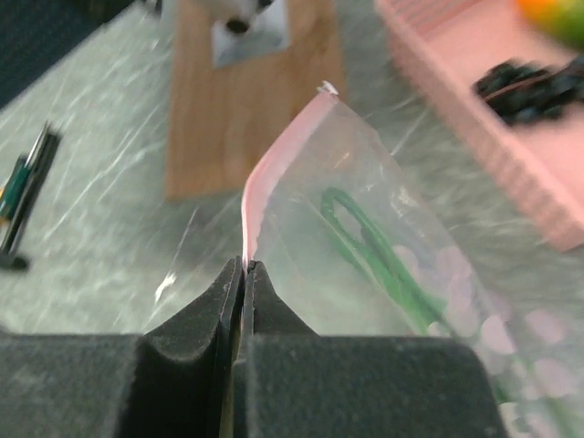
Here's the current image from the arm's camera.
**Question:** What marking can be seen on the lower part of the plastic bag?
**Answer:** It has pale pink dots on it.

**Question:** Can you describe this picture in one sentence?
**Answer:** A close-up view from a gripper shows a clear bag with something green in it above a grey marbled surface, with a wooden board, a pink basket and some pens nearby.

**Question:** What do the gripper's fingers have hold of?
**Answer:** The edge of a plastic bag

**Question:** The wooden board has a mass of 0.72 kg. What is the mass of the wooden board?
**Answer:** 0.72 kg

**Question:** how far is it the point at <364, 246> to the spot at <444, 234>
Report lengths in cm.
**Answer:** About 7.4 centimeters.

